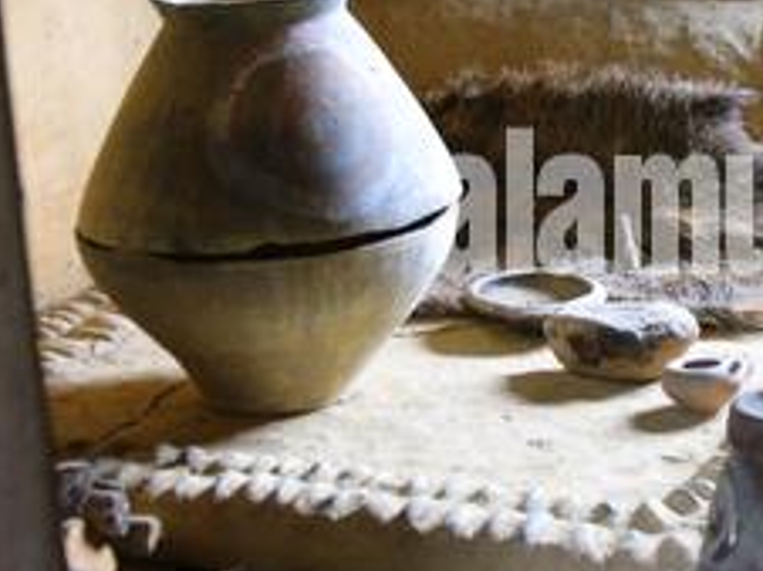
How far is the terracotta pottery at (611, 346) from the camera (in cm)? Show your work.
Edges: (543, 334), (700, 334)
Physical size ≈ 28.7 cm
Size in the image = 700 - 543 = 157 px
Focal length ≈ 1950 px
Distance from the camera = focal length · physical size / size in the image = 1950 · 28.7 / 157 = 356.5 cm
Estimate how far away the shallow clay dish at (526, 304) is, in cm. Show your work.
Edges: (462, 296), (607, 296)
Physical size ≈ 29.6 cm
Size in the image = 607 - 462 = 145 px
Distance from the camera = focal length · physical size / size in the image = 1950 · 29.6 / 145 = 398.1 cm
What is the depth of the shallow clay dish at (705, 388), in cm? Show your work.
Edges: (661, 376), (748, 376)
Physical size ≈ 15.3 cm
Size in the image = 748 - 661 = 87 px
Distance from the camera = focal length · physical size / size in the image = 1950 · 15.3 / 87 = 342.9 cm
